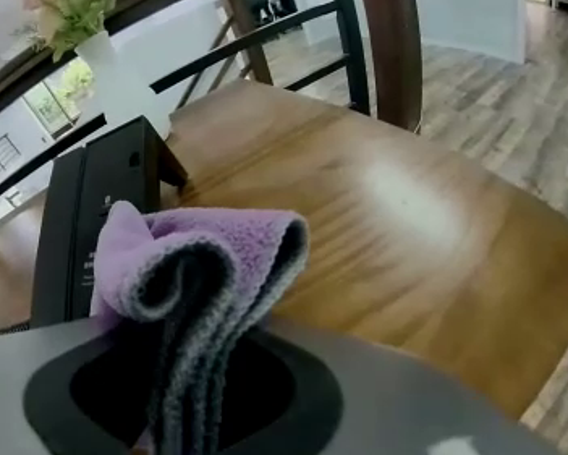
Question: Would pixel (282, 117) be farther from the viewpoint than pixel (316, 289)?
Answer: yes

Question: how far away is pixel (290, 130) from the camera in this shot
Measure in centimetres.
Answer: 30.7 cm

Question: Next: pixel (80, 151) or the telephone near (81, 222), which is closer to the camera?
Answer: the telephone near (81, 222)

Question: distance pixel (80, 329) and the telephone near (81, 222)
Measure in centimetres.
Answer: 13.0 cm

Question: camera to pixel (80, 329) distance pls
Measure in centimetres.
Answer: 6.3 cm

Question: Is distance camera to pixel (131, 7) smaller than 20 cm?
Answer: no

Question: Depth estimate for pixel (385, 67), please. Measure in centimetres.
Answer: 94.6 cm

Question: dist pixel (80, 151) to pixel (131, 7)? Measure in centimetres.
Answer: 46.6 cm

